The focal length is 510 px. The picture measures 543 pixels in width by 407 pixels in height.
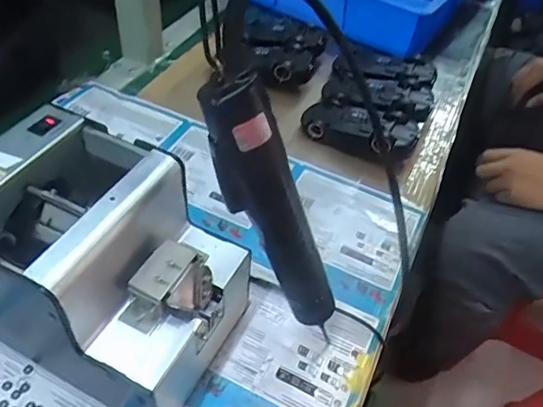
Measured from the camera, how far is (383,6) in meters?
0.763

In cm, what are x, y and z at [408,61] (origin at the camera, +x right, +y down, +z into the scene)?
(18.2, -18.9, 67.5)

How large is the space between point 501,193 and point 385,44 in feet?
1.214

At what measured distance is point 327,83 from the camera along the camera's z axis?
0.649 m

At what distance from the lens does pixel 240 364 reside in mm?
404

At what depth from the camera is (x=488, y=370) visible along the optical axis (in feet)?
3.684

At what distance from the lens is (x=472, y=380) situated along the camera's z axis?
45.09 inches

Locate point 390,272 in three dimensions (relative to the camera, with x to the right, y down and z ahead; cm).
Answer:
(11.1, 6.5, 47.6)

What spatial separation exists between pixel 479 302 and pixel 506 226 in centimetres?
11.7

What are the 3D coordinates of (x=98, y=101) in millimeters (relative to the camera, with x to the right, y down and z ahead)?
(-214, -126, 629)

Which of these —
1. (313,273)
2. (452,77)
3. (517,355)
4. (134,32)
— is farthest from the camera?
(517,355)

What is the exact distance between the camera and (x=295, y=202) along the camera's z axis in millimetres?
328

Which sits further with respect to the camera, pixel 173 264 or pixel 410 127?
pixel 410 127

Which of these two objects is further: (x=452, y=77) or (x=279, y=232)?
(x=452, y=77)

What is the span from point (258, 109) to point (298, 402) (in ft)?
0.746

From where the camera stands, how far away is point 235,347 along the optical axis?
1.361 feet

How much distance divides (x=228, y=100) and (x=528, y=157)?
57.9 cm

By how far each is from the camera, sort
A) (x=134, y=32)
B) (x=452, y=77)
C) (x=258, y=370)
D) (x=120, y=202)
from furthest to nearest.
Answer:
(x=452, y=77)
(x=134, y=32)
(x=258, y=370)
(x=120, y=202)

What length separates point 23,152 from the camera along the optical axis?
0.342 metres

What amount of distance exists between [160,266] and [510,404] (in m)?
1.094

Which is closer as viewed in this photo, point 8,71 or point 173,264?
point 173,264

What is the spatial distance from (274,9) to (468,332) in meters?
0.584

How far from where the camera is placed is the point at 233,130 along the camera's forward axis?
282 millimetres
